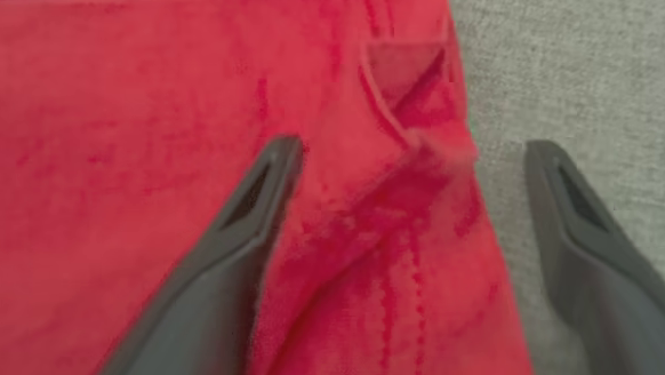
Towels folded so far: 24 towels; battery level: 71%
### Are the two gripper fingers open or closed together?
Open

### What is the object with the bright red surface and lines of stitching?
A piece of red fabric

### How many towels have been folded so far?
24 towels

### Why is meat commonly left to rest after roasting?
Resting allows the juices to redistribute, so that less liquid is lost when the meat is carved.

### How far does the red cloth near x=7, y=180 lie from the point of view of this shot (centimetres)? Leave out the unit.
10.5

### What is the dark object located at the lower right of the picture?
It is one of the gripper's fingers.

